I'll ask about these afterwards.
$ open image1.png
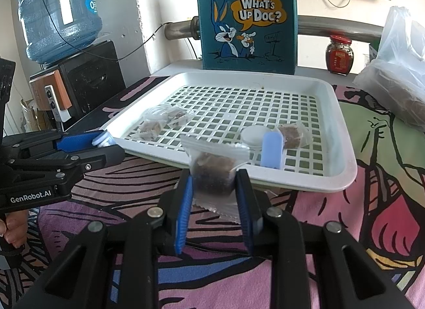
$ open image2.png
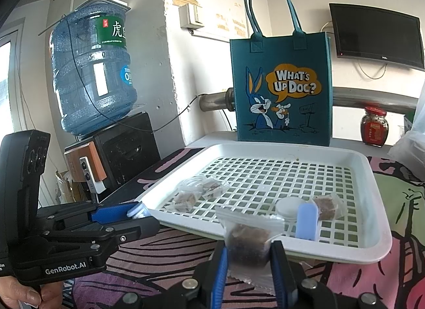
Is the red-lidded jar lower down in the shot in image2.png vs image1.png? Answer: yes
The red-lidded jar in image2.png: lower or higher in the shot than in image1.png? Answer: lower
